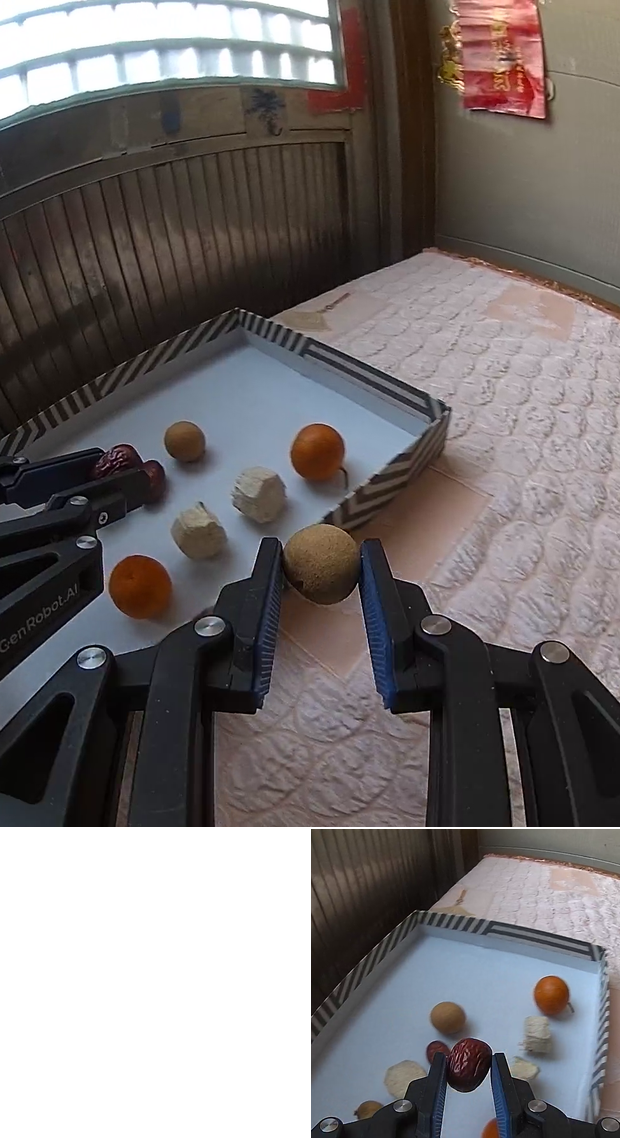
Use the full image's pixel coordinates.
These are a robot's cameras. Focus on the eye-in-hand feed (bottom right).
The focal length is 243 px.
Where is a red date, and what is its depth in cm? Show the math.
Location: (469, 1063)
Opposite edges: (462, 1092), (475, 1038)
Apparent size = √((475 − 462)² + (1092 − 1038)²) = 56 px
Real size ≈ 2.8 cm
Depth = focal length × real size ÷ apparent size = 243 × 2.8 ÷ 56 = 12.2 cm
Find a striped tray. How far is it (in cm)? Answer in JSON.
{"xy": [321, 1018], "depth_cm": 18.6}
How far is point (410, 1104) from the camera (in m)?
0.08
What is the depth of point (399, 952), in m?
0.27
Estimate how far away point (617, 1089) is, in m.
0.15
